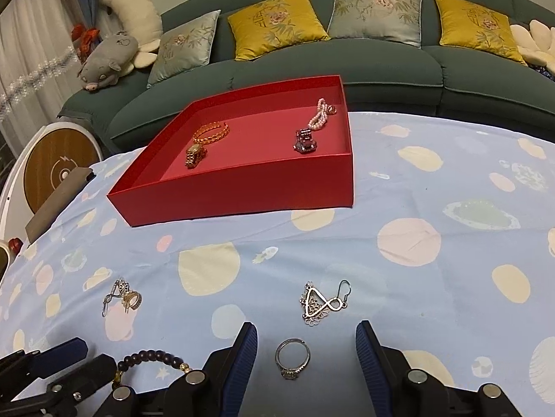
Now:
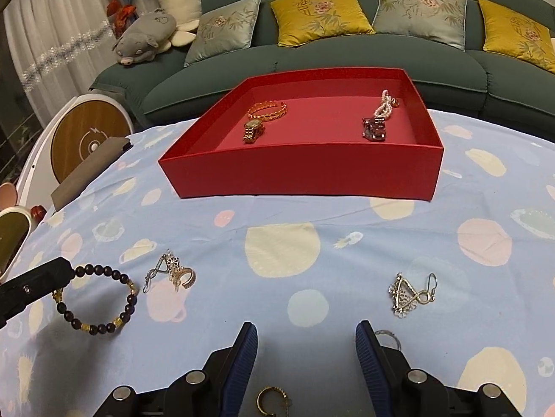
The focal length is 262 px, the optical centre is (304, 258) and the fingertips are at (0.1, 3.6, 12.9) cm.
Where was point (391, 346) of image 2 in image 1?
[302, 354]
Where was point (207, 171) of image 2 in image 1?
[147, 202]
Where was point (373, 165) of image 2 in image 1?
[297, 178]
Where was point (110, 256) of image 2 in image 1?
[75, 285]
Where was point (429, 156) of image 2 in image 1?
[343, 164]
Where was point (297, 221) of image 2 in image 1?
[221, 242]
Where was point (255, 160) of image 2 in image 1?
[193, 186]
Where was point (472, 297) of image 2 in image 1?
[390, 300]
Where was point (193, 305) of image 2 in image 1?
[139, 325]
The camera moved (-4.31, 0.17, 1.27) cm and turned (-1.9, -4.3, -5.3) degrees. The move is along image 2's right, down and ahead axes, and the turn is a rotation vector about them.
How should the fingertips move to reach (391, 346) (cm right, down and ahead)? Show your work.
Same point in image 1: (302, 354)
Lens distortion: too large to triangulate
Depth by eye ~ 13.1 cm
Right of the camera ~ 4.7 cm
Down from the camera ~ 4.8 cm
Offset = (right, down, depth) - fingertips = (4.7, 4.8, 13.1) - (0.1, 3.6, 12.9) = (4.6, 1.2, 0.2) cm
If I closed now, would that point be between the fingertips? maybe
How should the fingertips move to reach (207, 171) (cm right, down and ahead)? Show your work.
Same point in image 1: (147, 202)
Lens distortion: too large to triangulate
Depth by eye ~ 20.8 cm
Right of the camera ~ -8.5 cm
Down from the camera ~ -7.5 cm
Offset = (right, down, depth) - fingertips = (-8.5, -7.5, 20.8) - (0.1, 3.6, 12.9) = (-8.6, -11.1, 7.9) cm
If I closed now, would that point be between the fingertips? no
